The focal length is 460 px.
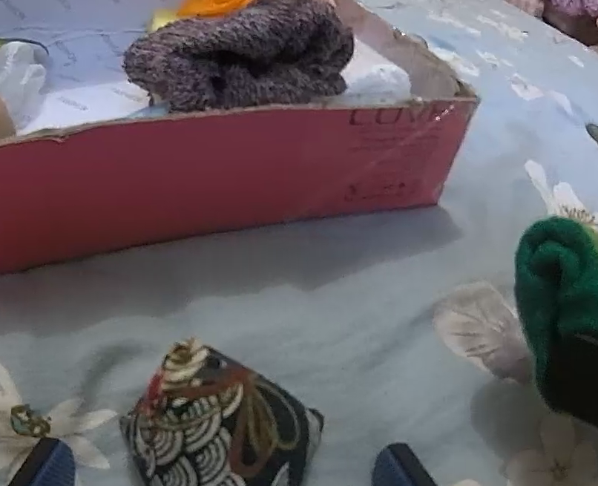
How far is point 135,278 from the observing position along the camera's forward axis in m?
0.13

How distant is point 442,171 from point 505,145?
0.325ft

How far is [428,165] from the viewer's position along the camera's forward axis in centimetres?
17.0

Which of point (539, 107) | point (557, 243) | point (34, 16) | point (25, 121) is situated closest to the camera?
point (557, 243)

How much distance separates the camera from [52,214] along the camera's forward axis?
0.372 ft

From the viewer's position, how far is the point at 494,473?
0.10 metres

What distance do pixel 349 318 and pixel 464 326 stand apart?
0.139 feet

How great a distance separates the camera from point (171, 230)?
138mm

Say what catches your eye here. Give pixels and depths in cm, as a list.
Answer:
- flowered bed [314, 295]: 13.8 cm

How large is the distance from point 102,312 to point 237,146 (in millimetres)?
60

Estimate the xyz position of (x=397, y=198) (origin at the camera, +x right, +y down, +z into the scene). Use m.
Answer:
(0.039, -0.018, 0.176)

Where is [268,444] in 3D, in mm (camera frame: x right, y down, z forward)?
(-5, 36, 76)

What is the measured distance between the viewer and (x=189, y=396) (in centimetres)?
7.3

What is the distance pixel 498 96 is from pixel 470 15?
541 mm

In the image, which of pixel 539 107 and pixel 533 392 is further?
pixel 539 107

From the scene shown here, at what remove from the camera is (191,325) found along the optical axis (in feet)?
0.40

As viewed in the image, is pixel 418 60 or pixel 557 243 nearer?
pixel 557 243

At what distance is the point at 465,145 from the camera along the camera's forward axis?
23.4 centimetres
